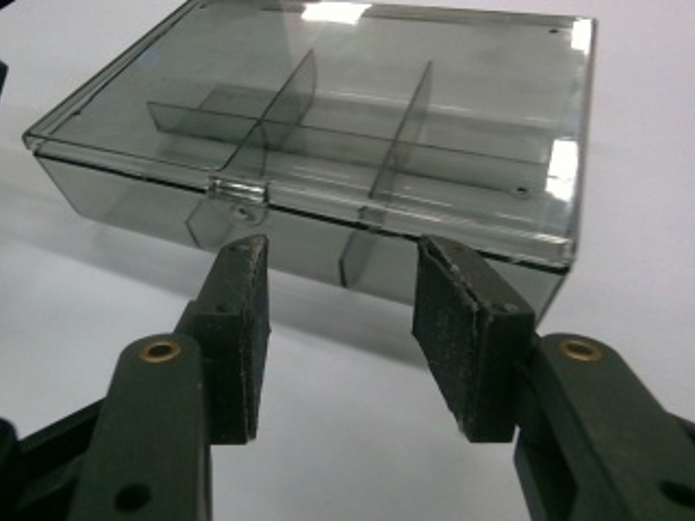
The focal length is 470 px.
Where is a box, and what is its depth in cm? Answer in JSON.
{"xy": [344, 126], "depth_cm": 22.5}
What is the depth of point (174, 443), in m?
0.055
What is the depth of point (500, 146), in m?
0.204
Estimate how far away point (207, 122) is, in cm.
20.8
